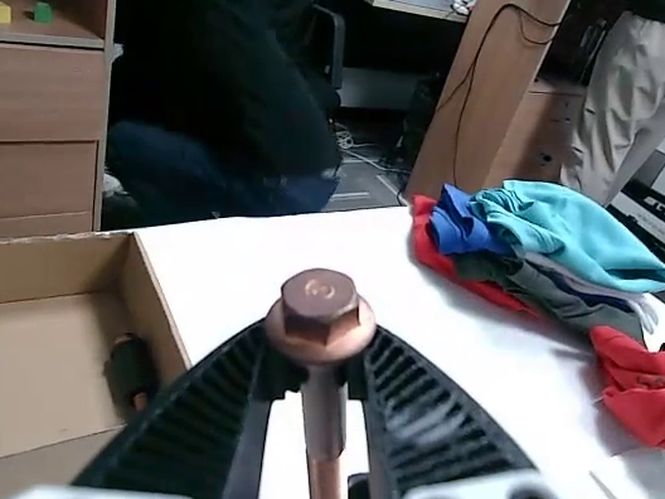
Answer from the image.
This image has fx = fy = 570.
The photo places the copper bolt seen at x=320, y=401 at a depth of 13 centimeters.
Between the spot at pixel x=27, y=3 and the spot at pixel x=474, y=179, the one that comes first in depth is the spot at pixel x=27, y=3.
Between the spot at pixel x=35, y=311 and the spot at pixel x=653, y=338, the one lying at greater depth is the spot at pixel x=653, y=338.
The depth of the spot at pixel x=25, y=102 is 107 centimeters.
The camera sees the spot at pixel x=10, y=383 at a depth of 33 centimeters.
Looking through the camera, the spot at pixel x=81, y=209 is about 127 centimeters away.
